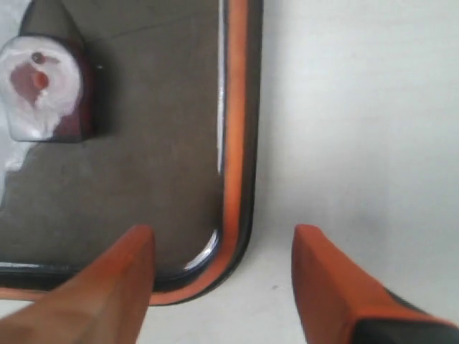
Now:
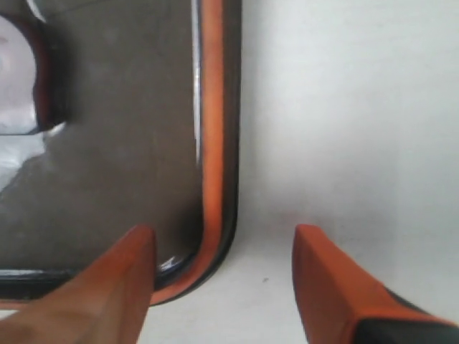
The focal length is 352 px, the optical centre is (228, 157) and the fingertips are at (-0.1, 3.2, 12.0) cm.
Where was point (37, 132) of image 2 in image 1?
[79, 141]
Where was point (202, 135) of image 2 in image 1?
[224, 149]
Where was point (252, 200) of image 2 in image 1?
[265, 210]
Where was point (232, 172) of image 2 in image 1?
[250, 182]
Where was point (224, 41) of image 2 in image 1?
[247, 70]
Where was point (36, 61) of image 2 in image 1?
[83, 79]
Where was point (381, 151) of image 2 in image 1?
[379, 165]
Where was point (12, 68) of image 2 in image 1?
[61, 84]
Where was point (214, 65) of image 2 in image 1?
[237, 90]
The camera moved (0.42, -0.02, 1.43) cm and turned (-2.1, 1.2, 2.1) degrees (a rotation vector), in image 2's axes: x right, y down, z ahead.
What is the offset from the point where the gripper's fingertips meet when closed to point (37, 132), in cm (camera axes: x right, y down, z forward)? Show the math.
Match in image 1: (79, 141)
Lens distortion: small
With the camera's turn undone = (79, 141) rotated by (2.1, -1.2, -2.1) degrees = (69, 134)
Parallax in x = 69 − 37 = 32 px
Pixels from centre = 69 − 228 = -159 px
Depth = (focal length × move right − pixels from centre × move ahead) ÷ parallax = (352 × 0.42 − (-159) × 1.43) ÷ 32 = (147.84 − (-227.37)) ÷ 32 = 375.21 ÷ 32 = 11.7 cm
Right of the camera = (x − centre x) × depth ÷ focal length = (37 − 228) × 11.7 ÷ 352 = -6.3 cm
Down from the camera = (y − centre y) × depth ÷ focal length = (132 − 157) × 11.7 ÷ 352 = -0.8 cm
From the fingertips = (right, down, depth) − fingertips = (-6.3, -0.8, 11.7) − (-0.1, 3.2, 12.0) = (-6.2, -4.0, -0.3) cm
Would closing now pinch that exact spot? no
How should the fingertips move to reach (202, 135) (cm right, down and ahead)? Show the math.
Match in image 1: (224, 149)
Lens distortion: small
With the camera's turn undone = (224, 149) rotated by (2.1, -1.2, -2.1) degrees = (216, 136)
Parallax in x = 216 − 202 = 14 px
Pixels from centre = 216 − 228 = -12 px
Depth = (focal length × move right − pixels from centre × move ahead) ÷ parallax = (352 × 0.42 − (-12) × 1.43) ÷ 14 = (147.84 − (-17.16)) ÷ 14 = 165 ÷ 14 = 11.8 cm
Right of the camera = (x − centre x) × depth ÷ focal length = (202 − 228) × 11.8 ÷ 352 = -0.9 cm
Down from the camera = (y − centre y) × depth ÷ focal length = (135 − 157) × 11.8 ÷ 352 = -0.7 cm
From the fingertips = (right, down, depth) − fingertips = (-0.9, -0.7, 11.8) − (-0.1, 3.2, 12.0) = (-0.8, -3.9, -0.2) cm
Would closing now pinch that exact spot? no
